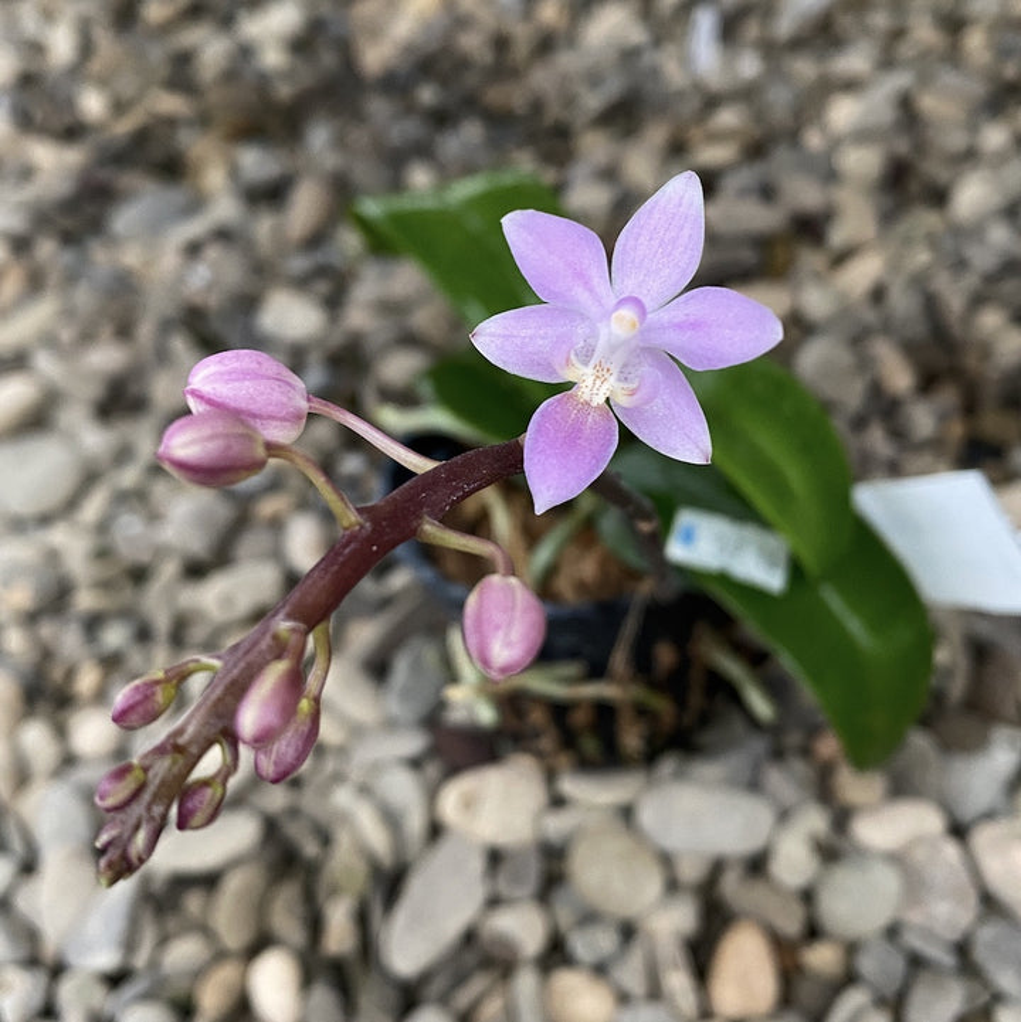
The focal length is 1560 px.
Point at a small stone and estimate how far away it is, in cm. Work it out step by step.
Pixel: (434, 906)
Endpoints: (394, 974), (470, 842)
Span in pixels = √((470 − 394)² + (974 − 842)²) = 152 px
Real span ≈ 2.5 cm
Depth = focal length × real span / span in pixels = 1560 × 2.5 / 152 = 25.7 cm
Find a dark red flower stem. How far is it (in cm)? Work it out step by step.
Pixel: (263, 639)
Endpoints: (101, 878), (514, 440)
Span in pixels = √((514 − 101)² + (878 − 440)²) = 602 px
Real span ≈ 5.8 cm
Depth = focal length × real span / span in pixels = 1560 × 5.8 / 602 = 15.0 cm
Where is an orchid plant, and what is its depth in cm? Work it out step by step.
Pixel: (550, 450)
Endpoints: (114, 710), (777, 319)
Span in pixels = √((777 − 114)² + (710 − 319)²) = 770 px
Real span ≈ 7.6 cm
Depth = focal length × real span / span in pixels = 1560 × 7.6 / 770 = 15.4 cm
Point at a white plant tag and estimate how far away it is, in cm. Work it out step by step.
Pixel: (729, 549)
Endpoints: (671, 529), (789, 569)
Span in pixels = √((789 − 671)² + (569 − 529)²) = 125 px
Real span ≈ 1.8 cm
Depth = focal length × real span / span in pixels = 1560 × 1.8 / 125 = 22.5 cm
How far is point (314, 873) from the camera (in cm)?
26.9
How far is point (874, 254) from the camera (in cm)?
33.3
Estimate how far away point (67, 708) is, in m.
0.299
